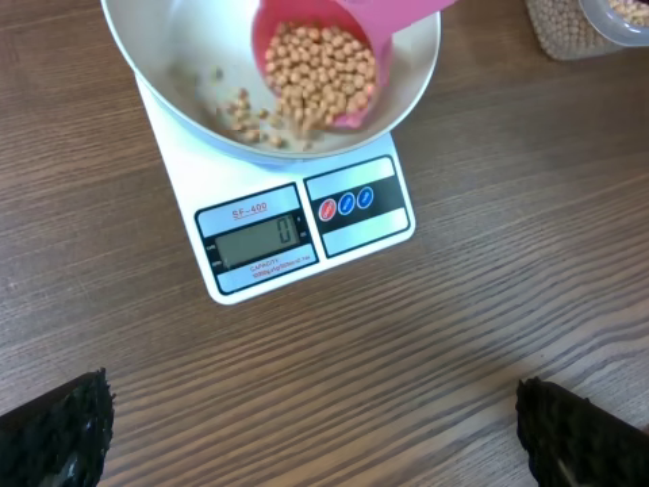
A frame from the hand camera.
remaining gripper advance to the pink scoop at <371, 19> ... 225mm
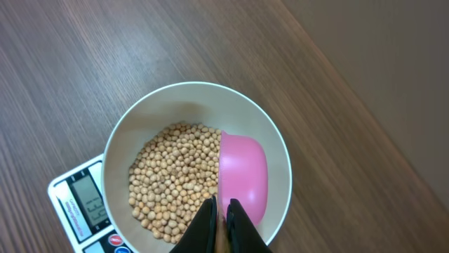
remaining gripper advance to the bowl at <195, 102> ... 162mm
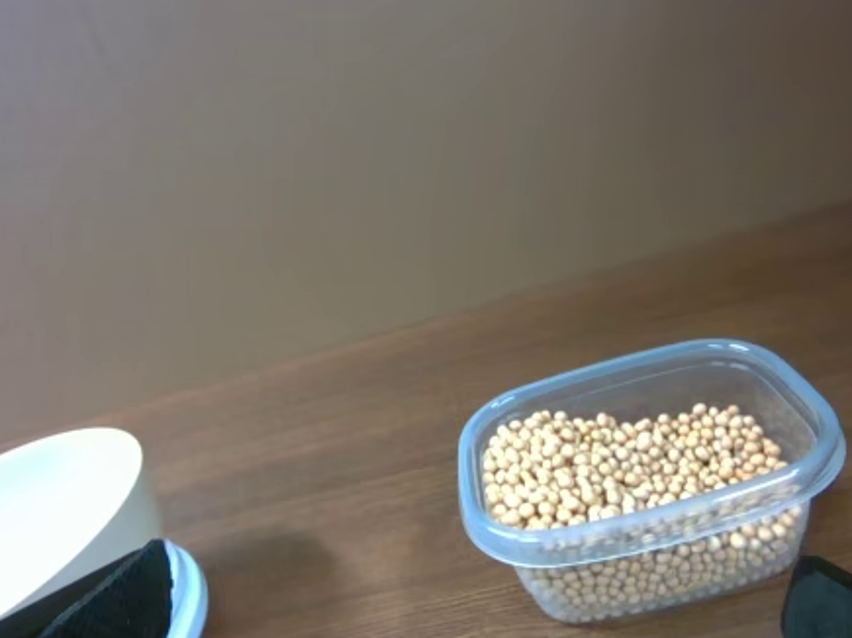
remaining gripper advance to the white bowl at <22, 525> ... 215mm
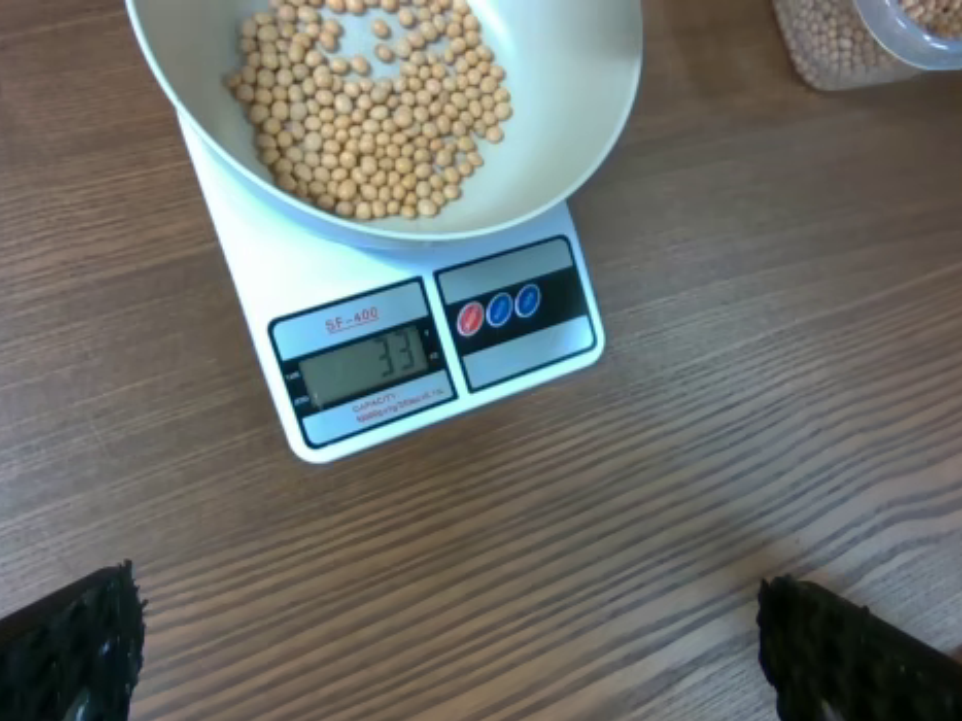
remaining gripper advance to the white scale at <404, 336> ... 193mm
